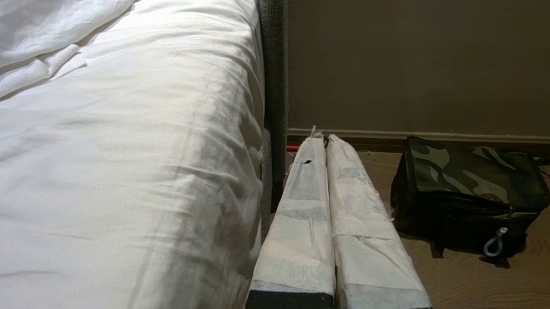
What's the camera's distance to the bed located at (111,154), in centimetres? 26 cm
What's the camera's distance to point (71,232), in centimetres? 22 cm
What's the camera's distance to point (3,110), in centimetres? 30 cm
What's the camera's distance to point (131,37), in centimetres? 40 cm
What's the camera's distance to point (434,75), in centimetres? 91 cm
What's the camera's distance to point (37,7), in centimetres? 36 cm
